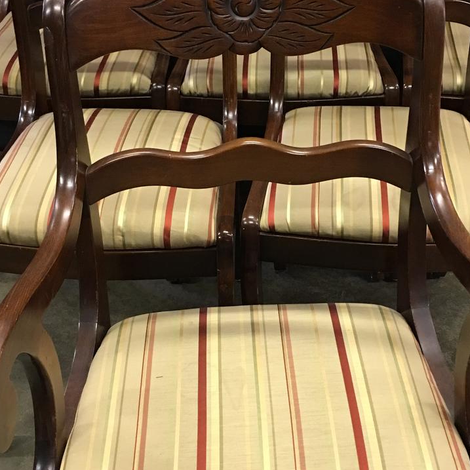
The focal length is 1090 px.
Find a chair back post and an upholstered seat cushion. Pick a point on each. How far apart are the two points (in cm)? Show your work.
Chair back post: pixel (78, 188), depth ≈ 128.9 cm
Upholstered seat cushion: pixel (261, 443), depth ≈ 122.7 cm
Gap in the image plane ≈ 36.4 cm
Depth gap = 128.9 - 122.7 = 6.2 cm
Total distance = √(gap in the image plane² + depth gap²) = √(36.4² + 6.2²) = 36.9 cm
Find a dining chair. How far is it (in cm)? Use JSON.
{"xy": [466, 146], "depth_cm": 171.7}
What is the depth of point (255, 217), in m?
1.607
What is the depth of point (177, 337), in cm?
136.2
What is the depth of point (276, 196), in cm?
163.9
